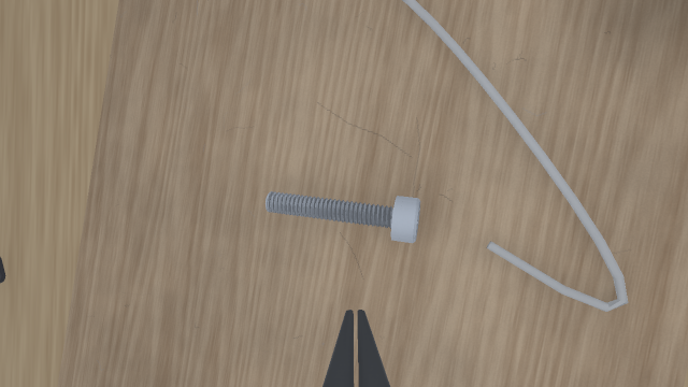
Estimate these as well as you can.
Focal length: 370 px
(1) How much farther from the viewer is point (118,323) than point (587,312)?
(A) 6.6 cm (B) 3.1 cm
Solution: A
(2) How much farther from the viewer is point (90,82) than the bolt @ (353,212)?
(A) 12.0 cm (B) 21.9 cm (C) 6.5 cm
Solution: C
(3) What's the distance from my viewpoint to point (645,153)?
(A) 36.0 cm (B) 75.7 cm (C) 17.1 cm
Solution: C
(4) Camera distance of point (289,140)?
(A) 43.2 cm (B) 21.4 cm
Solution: B
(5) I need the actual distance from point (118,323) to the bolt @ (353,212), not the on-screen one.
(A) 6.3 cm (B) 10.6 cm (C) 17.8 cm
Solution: C
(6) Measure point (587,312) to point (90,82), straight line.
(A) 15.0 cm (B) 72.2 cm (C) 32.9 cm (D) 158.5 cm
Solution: C
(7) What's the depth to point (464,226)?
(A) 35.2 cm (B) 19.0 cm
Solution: B
